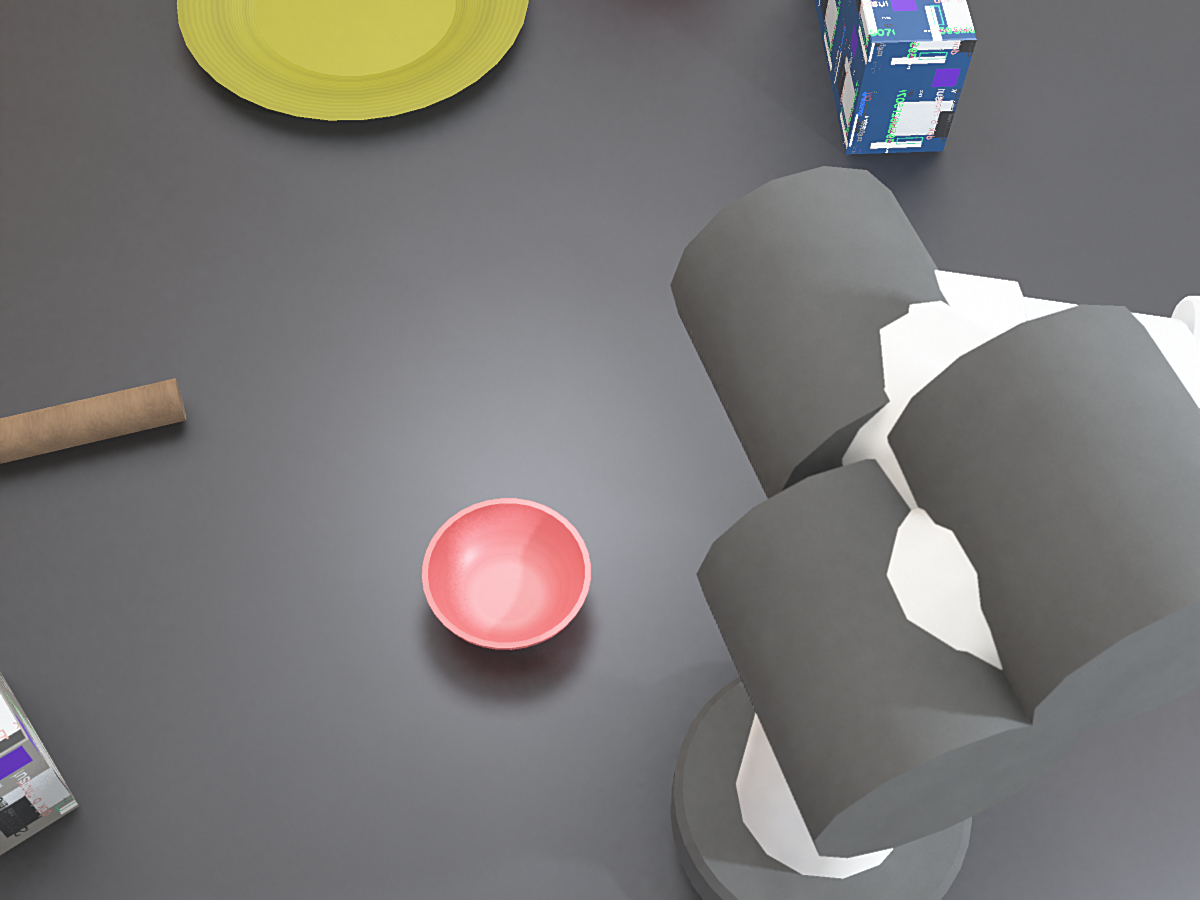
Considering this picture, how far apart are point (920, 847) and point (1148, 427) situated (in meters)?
0.283

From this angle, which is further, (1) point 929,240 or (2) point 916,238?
(1) point 929,240

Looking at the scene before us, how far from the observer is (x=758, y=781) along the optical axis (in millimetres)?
699

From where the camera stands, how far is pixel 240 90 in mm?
1022

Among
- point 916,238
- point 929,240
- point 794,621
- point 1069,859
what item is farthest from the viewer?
point 929,240

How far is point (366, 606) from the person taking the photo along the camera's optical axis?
2.765 feet

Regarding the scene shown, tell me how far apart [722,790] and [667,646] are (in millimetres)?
101

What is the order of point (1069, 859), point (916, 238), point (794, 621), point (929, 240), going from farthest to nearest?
1. point (929, 240)
2. point (1069, 859)
3. point (916, 238)
4. point (794, 621)

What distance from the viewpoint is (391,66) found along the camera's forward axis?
1052mm

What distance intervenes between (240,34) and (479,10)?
0.162 m

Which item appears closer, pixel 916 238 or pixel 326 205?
pixel 916 238

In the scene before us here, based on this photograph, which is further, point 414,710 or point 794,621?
point 414,710

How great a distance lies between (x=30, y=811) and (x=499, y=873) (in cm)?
22.7

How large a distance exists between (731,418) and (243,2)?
22.70 inches

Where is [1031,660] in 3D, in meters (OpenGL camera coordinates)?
(0.149, -0.073, -0.542)

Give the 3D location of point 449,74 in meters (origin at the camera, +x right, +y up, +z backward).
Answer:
(-0.099, 0.248, -1.038)

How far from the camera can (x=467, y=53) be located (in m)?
1.050

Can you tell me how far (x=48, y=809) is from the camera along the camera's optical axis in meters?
0.763

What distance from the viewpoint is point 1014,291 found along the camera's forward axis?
66.4 centimetres

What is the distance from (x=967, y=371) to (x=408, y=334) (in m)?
0.448

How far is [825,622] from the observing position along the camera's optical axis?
0.585 m

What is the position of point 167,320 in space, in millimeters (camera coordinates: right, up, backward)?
(-259, 78, -940)

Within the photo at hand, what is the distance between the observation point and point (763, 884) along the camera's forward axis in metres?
0.733
